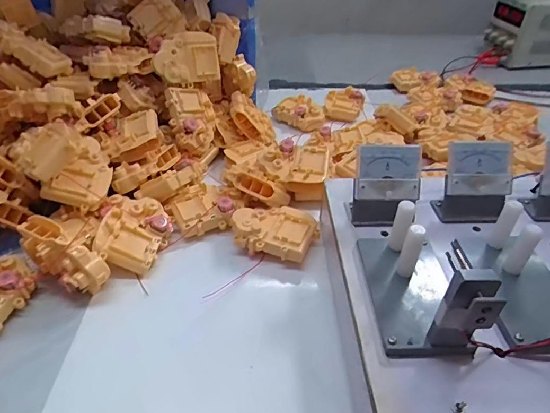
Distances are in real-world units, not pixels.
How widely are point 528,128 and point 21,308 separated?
0.820m

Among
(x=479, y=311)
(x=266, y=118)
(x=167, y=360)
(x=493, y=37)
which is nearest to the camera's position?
(x=479, y=311)

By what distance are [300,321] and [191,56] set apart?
40.5cm

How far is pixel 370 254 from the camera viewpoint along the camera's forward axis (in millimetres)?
380

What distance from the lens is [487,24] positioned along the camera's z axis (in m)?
1.139

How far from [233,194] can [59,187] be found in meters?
0.203

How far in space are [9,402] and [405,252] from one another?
361mm

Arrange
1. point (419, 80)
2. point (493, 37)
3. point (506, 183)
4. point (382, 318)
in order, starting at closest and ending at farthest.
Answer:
point (382, 318) → point (506, 183) → point (419, 80) → point (493, 37)

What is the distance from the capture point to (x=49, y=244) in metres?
0.392

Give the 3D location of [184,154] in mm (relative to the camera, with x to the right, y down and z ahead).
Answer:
(-134, -77, 590)

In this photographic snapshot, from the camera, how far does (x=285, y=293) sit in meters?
0.438

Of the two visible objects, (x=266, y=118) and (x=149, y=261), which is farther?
(x=266, y=118)

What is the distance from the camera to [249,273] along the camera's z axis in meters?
0.458

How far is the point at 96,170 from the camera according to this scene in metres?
0.502

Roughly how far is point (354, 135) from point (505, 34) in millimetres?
741

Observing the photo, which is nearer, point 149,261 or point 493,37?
point 149,261

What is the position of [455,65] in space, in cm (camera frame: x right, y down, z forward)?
(51.3, -40.0, 113.0)

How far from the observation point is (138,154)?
1.748 ft

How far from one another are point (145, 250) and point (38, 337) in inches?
5.12

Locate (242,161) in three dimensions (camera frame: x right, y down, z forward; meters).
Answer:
(-0.048, -0.067, 0.593)

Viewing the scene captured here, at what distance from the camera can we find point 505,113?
2.509 feet

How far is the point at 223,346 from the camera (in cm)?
38.0

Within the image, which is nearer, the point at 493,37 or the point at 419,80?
the point at 419,80
